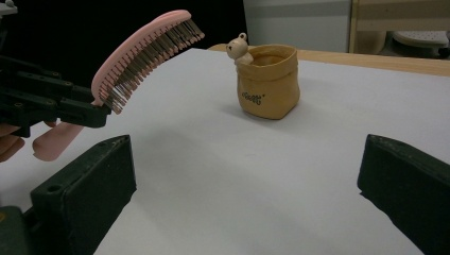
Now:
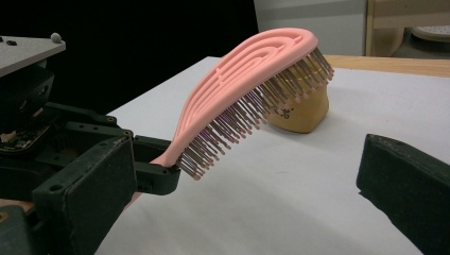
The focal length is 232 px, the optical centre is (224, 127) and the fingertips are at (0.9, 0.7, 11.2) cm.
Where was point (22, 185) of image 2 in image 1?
out of view
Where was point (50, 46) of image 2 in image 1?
[3, 8]
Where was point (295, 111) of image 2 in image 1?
[266, 97]
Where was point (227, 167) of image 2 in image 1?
[197, 148]
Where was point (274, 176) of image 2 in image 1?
[242, 158]
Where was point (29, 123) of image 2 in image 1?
out of view
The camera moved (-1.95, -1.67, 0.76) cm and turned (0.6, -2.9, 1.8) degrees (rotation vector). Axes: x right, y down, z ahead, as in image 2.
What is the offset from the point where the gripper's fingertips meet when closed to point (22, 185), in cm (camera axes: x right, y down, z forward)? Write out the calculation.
Match in image 1: out of view, so can't triangulate
Depth by eye ≈ 13.3 cm
Right of the camera = (x - centre x) * depth / focal length = (22 - 224) * 13.3 / 232 = -11.6 cm
Down from the camera = (y - centre y) * depth / focal length = (185 - 127) * 13.3 / 232 = 3.3 cm
Offset = (right, down, depth) - fingertips = (-11.6, 3.3, 13.3) - (0.9, 0.7, 11.2) = (-12.5, 2.6, 2.1) cm
Is that point where the fingertips would close? no
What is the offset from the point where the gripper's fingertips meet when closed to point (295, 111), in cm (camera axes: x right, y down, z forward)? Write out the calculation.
Match in image 1: (266, 97)
Lens distortion: small
Corrected for the turn = (266, 97) rotated by (-0.6, 2.9, -1.8) degrees = (277, 98)
Disparity in x = 277 - 295 = -18 px
Pixels from centre = 277 - 224 = 53 px
Depth = (focal length * move right - pixels from centre * move ahead) / disparity = (232 * (-1.95) - 53 * 0.76) / (-18) = (-452.4 - 40.28) / (-18) = -492.68 / (-18) = 27.4 cm
Right of the camera = (x - centre x) * depth / focal length = (295 - 224) * 27.4 / 232 = 8.4 cm
Down from the camera = (y - centre y) * depth / focal length = (111 - 127) * 27.4 / 232 = -1.9 cm
Offset = (right, down, depth) - fingertips = (8.4, -1.9, 27.4) - (0.9, 0.7, 11.2) = (7.5, -2.6, 16.2) cm
Is that point where the fingertips would close? no
